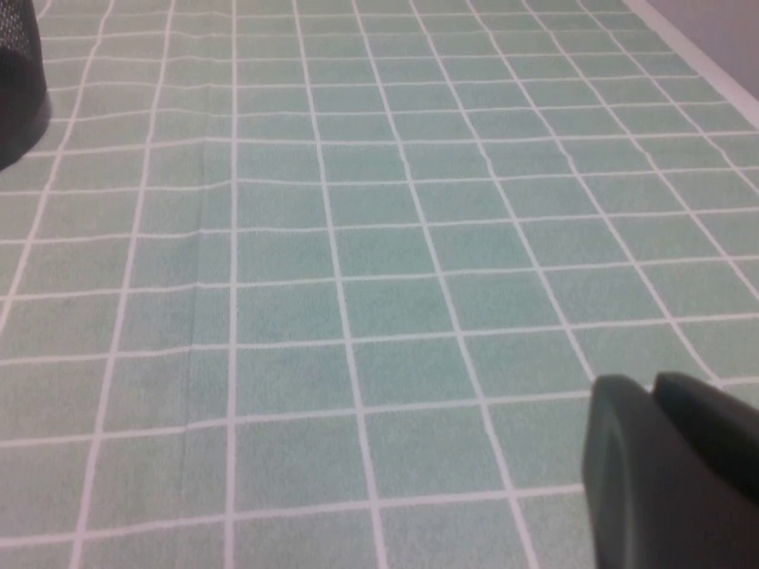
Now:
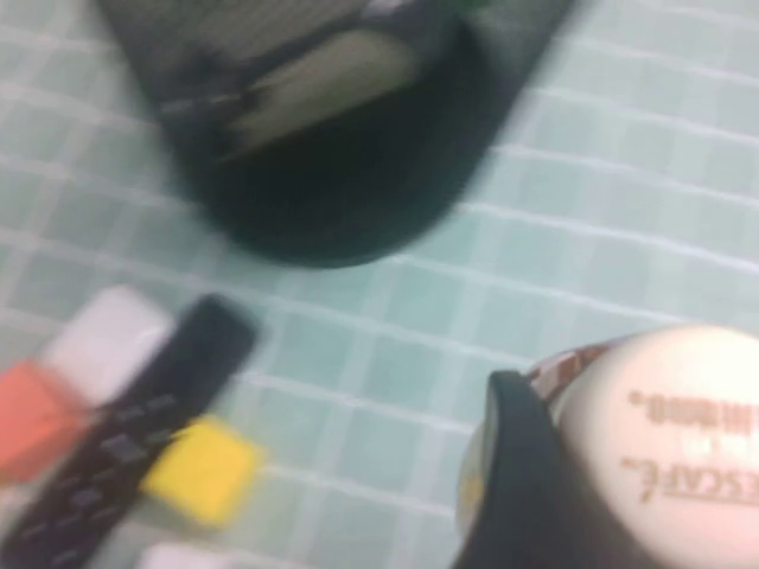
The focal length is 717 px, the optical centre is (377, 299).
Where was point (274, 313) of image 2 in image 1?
out of view
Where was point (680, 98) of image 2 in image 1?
out of view
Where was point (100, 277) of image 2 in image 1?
out of view
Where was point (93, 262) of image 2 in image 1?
out of view
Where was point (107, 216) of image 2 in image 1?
out of view
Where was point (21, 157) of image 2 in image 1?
out of view
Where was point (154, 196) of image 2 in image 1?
out of view
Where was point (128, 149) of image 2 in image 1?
out of view
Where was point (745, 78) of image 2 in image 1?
out of view
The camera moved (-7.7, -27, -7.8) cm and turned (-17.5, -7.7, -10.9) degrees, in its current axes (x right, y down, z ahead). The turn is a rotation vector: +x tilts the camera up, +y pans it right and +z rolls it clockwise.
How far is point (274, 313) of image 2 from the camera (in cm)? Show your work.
In image 1: out of view, so can't triangulate
Depth ≈ 42.8 cm
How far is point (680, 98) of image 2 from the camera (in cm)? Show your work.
In image 1: out of view, so can't triangulate
Depth ≈ 50.3 cm
